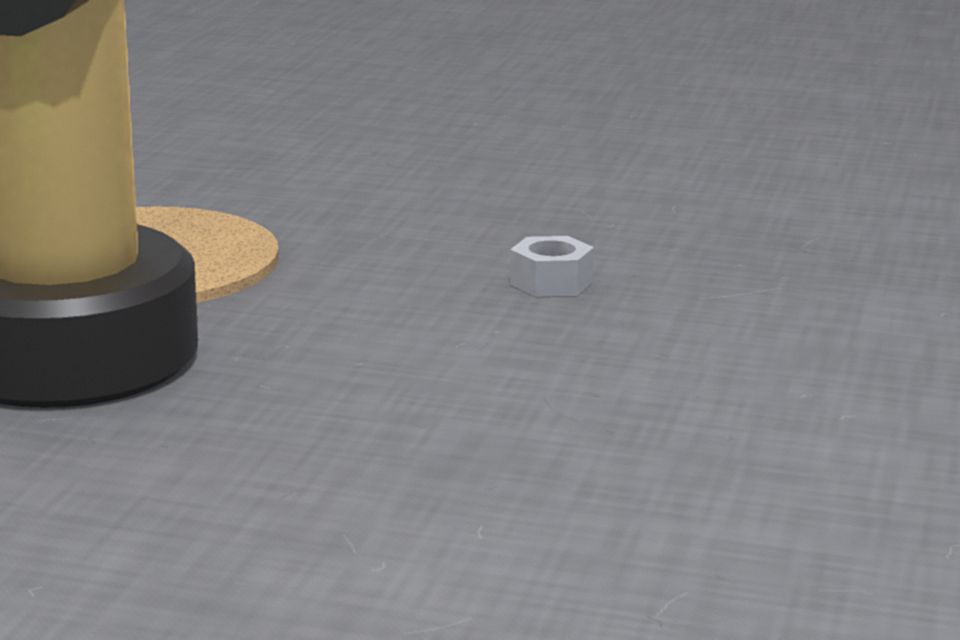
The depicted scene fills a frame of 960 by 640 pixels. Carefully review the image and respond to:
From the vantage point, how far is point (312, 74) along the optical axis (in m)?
1.000

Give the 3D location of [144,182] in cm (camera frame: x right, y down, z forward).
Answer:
(-13.7, -5.6, 83.8)

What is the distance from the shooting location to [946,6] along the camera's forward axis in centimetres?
115.1

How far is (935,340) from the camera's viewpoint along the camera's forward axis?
68.6cm

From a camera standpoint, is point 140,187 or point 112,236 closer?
point 112,236

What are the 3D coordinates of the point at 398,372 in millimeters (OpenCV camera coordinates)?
(-26, 17, 657)

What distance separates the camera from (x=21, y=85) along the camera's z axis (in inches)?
23.86

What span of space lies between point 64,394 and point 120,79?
9.7cm

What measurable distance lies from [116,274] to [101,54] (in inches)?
2.74

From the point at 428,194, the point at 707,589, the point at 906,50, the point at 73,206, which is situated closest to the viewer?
the point at 707,589

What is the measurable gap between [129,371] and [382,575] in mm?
137

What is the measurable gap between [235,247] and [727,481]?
0.798 feet

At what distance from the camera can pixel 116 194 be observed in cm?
63.1

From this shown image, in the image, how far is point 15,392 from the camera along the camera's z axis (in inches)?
24.52

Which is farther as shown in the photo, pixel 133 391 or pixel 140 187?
pixel 140 187

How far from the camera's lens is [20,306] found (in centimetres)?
61.5

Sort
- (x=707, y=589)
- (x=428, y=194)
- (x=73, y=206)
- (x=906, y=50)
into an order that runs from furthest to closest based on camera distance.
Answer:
(x=906, y=50) → (x=428, y=194) → (x=73, y=206) → (x=707, y=589)

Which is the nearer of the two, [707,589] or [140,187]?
[707,589]

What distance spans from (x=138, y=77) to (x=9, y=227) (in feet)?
1.245

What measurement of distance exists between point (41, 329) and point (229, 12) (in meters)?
0.534

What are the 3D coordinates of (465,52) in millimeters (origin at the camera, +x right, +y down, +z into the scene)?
(-7, -135, 1043)

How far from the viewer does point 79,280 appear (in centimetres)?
63.1

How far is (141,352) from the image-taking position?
2.069 feet
